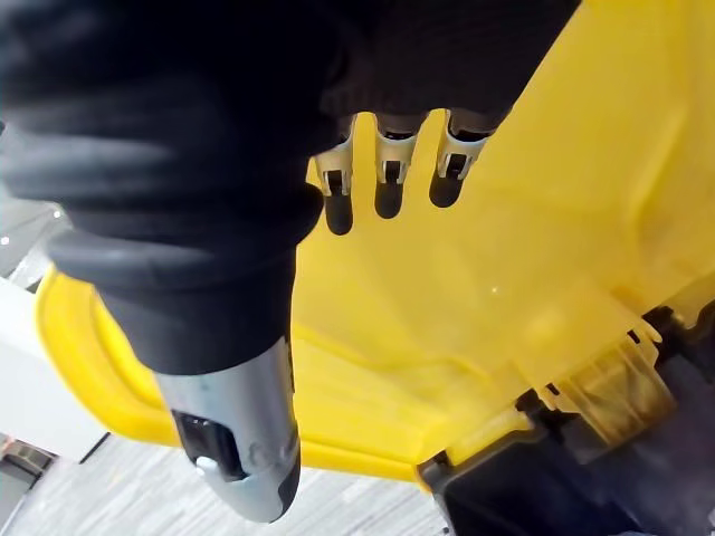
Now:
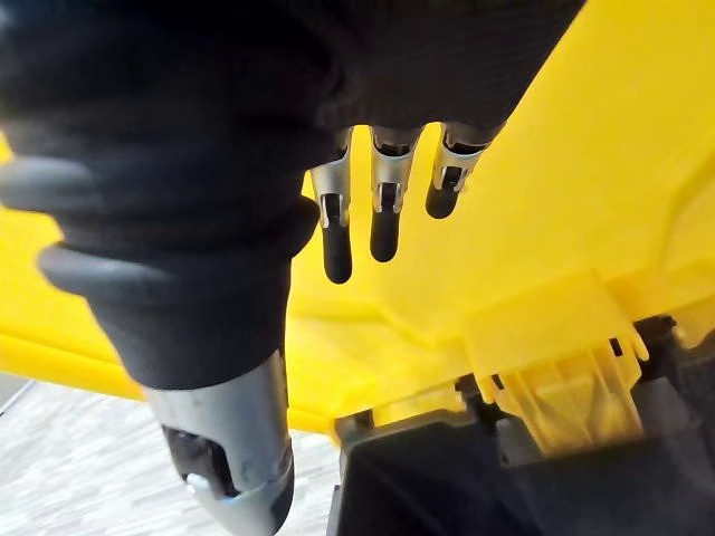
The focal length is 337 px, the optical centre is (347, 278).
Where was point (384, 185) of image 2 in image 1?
moved
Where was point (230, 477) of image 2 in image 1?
on the gripper
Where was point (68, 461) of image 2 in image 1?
out of view
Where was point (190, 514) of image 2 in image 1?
out of view
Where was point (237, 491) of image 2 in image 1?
on the gripper
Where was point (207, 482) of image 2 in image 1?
on the gripper
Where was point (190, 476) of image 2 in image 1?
on the gripper
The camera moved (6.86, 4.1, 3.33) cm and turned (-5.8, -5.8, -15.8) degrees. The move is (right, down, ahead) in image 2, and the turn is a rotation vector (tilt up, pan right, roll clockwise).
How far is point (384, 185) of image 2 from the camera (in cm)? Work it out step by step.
Same point in image 1: it moved, so can't triangulate
Estimated depth ≈ 13.2 cm
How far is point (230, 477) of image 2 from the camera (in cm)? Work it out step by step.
Same point in image 1: it moves with the camera, so can't triangulate
Estimated depth ≈ 6.9 cm
